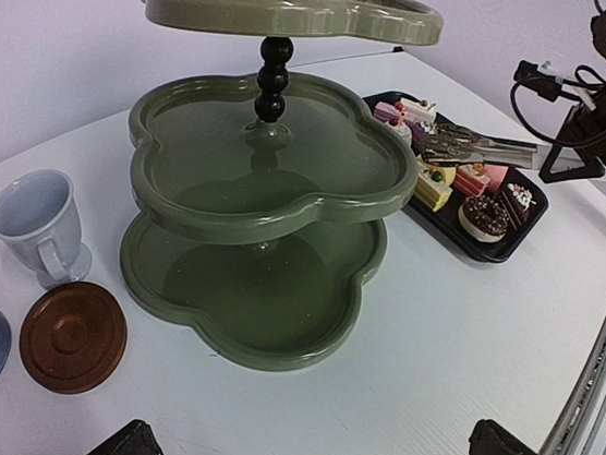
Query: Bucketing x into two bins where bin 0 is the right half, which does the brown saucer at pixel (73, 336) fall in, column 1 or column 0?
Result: column 1
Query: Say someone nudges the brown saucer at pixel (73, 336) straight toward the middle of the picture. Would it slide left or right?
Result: right
